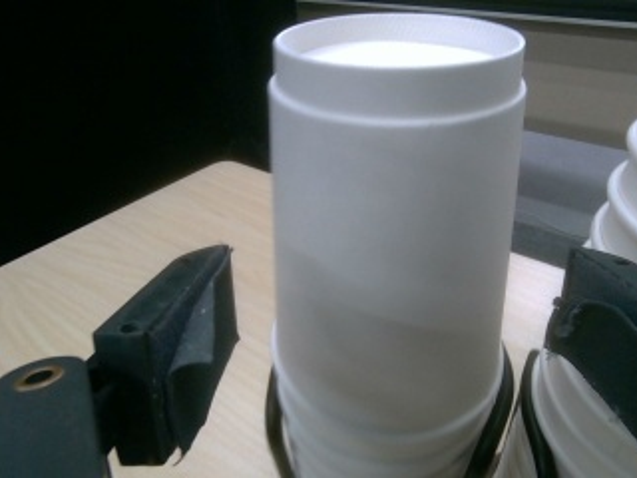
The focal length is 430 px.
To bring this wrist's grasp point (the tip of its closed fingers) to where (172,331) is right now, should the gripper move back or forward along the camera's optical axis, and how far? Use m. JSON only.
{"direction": "back", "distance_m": 0.046}

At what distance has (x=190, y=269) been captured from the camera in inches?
2.92

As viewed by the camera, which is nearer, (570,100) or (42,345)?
(42,345)

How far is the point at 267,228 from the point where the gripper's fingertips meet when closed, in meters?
0.411

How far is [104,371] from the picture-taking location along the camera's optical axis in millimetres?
63

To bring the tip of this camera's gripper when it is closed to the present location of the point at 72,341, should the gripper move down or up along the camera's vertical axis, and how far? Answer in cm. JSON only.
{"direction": "down", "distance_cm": 8.2}

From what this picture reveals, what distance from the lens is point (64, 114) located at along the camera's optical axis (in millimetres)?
723

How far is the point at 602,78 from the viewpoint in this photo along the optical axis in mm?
1213

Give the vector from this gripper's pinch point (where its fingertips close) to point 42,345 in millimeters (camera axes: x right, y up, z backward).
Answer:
(-254, -85, -279)

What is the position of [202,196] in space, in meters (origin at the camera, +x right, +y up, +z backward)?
(-0.152, 0.057, -0.587)

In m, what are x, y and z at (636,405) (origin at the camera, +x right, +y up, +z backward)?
(0.055, -0.029, -0.071)

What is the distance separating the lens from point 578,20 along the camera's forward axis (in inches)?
45.71

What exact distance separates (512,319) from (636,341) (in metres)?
0.317

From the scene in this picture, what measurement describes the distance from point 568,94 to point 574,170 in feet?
0.824

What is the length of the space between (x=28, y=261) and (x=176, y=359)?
51.6 centimetres

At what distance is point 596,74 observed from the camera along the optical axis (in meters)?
1.216

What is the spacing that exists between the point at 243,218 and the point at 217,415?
26.5 cm

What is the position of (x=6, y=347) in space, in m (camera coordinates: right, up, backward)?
(-0.265, -0.093, -0.392)

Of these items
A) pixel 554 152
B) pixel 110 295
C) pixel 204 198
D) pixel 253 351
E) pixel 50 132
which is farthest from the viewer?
pixel 554 152

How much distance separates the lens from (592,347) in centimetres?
8.1

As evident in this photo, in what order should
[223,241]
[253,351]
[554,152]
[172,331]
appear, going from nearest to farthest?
[172,331], [253,351], [223,241], [554,152]

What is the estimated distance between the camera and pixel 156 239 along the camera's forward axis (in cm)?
51.0

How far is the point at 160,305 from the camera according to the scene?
65 mm

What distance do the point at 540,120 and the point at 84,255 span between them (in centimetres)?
139.2

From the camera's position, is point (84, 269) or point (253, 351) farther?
point (84, 269)

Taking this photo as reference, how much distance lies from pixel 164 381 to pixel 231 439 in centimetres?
26.6

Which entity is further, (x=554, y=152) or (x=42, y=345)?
(x=554, y=152)
